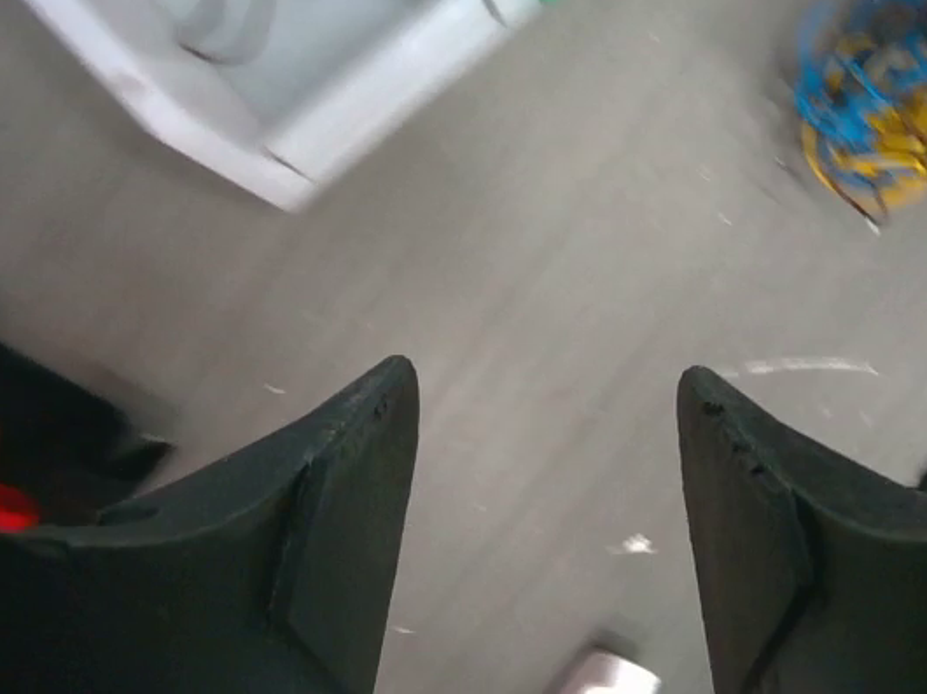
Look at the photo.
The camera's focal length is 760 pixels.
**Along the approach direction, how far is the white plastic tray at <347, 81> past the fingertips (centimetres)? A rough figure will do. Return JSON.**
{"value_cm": 13}

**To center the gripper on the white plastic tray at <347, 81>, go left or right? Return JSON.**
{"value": "left"}

